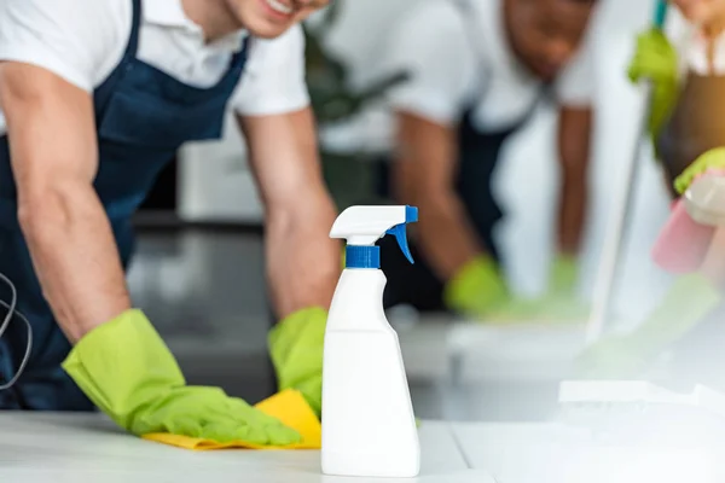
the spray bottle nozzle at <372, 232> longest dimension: 0.09 metres
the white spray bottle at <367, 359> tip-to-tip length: 0.27 metres
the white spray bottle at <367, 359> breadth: 0.08 metres
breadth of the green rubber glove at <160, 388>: 0.10 metres
